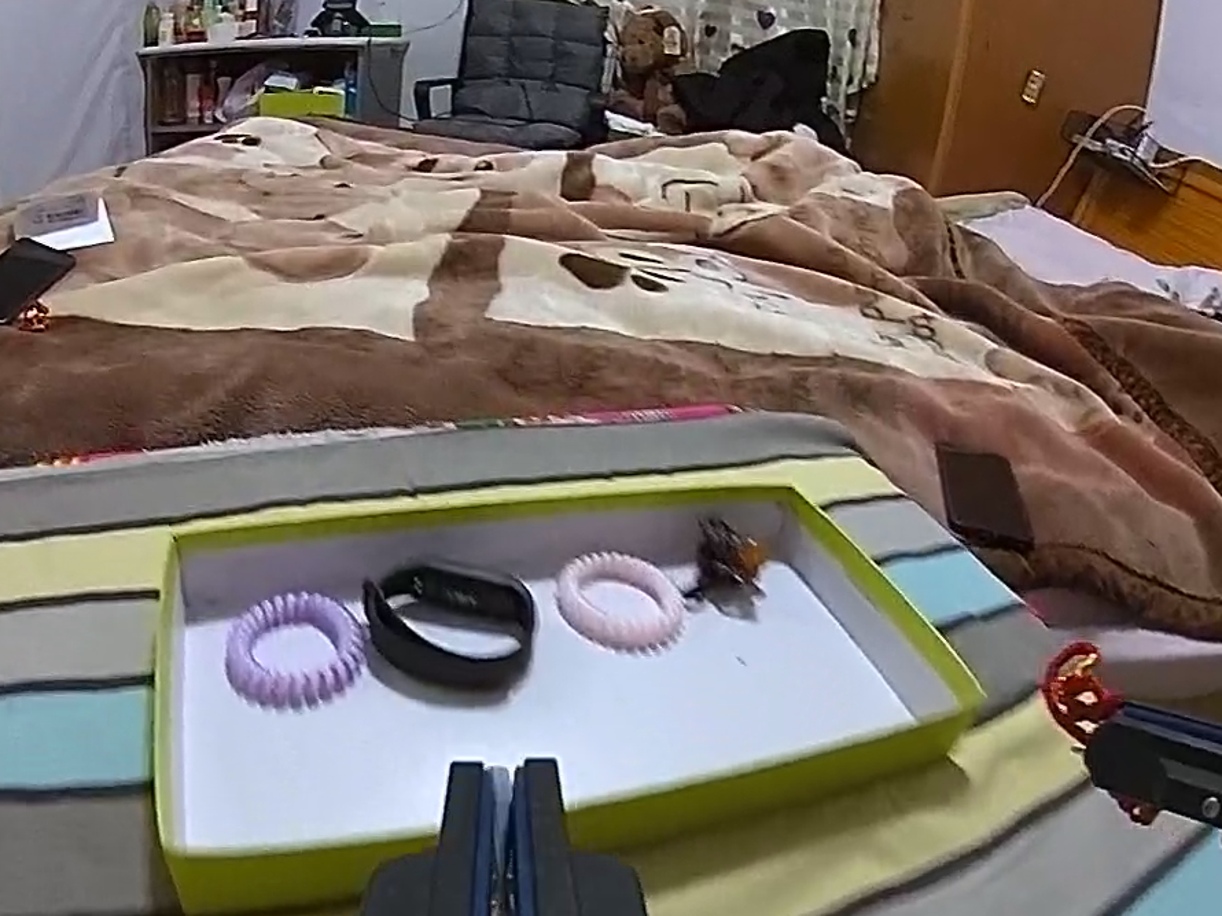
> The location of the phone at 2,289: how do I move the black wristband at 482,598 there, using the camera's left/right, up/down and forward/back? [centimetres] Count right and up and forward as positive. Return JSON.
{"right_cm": -49.4, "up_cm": 29.1, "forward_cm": 38.8}
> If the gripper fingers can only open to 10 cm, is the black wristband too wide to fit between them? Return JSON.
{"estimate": false}
